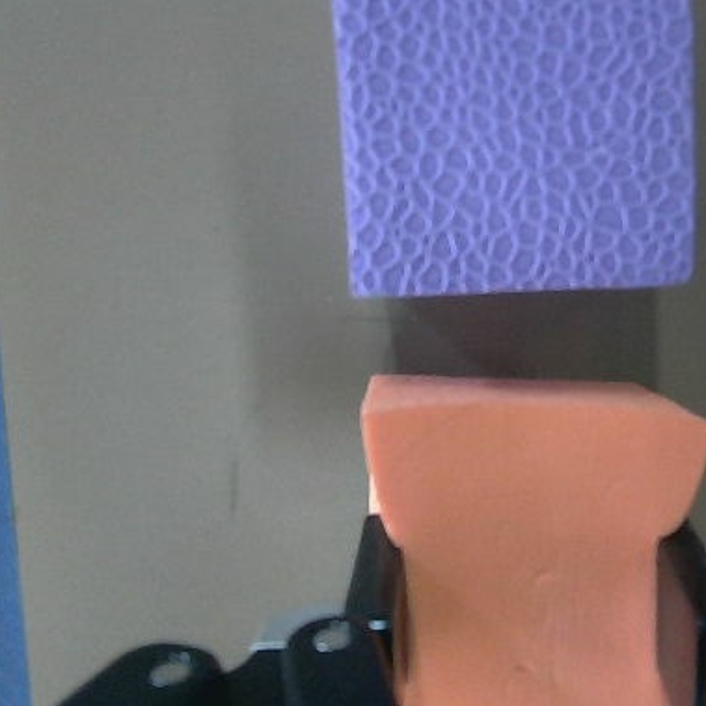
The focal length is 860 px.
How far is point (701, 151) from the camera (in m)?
0.20
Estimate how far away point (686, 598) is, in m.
0.13
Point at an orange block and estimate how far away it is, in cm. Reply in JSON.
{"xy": [528, 494], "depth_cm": 14.3}
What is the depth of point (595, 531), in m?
0.14
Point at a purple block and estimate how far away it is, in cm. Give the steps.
Position in the image: (515, 64)
Endpoints: (342, 119), (692, 104)
Apparent size = sqrt((692 - 342)^2 + (119 - 104)^2) = 350 px
Real size ≈ 5.8 cm
Depth = focal length * real size / apparent size = 860 * 5.8 / 350 = 14.3 cm
